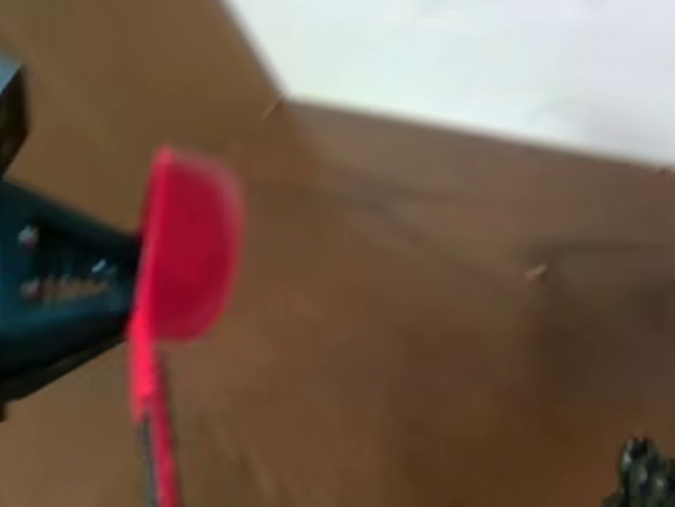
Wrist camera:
I want the one farther from the camera, the spot at (208, 432) or the spot at (190, 107).

spot at (190, 107)

Need depth of the spot at (586, 137) from the camera. Report lengths in cm.

59.8

Where along the depth axis is the spot at (21, 390), counting from the camera, in cm?

24.1

I'd like the distance from the camera to the spot at (572, 328). Report lengths in cm.

48.6

How far apart are the spot at (572, 328) and the spot at (208, 432) in real space, point to point, in cm?

27.3

Tell me the distance from the viewpoint to the spot at (312, 323). Report lengths in cm.

61.1

